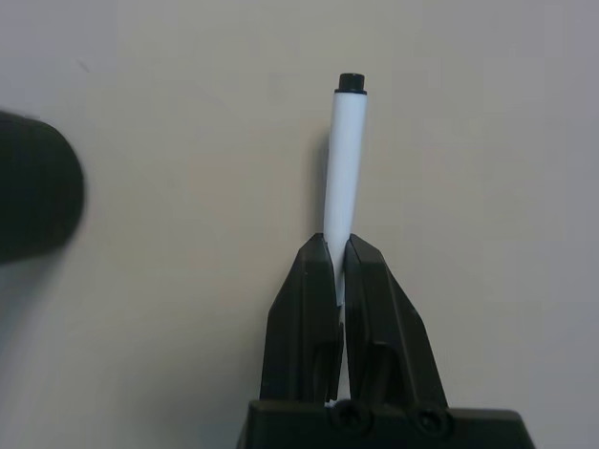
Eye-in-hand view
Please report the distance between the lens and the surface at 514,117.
12.3 centimeters
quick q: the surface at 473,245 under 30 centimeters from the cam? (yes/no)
yes
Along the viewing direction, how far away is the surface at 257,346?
15.1 centimeters
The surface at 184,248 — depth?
15.4 centimeters
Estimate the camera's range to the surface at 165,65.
14.9 centimeters
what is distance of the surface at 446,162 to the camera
12.9 centimeters
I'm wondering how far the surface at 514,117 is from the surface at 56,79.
18.1 centimeters
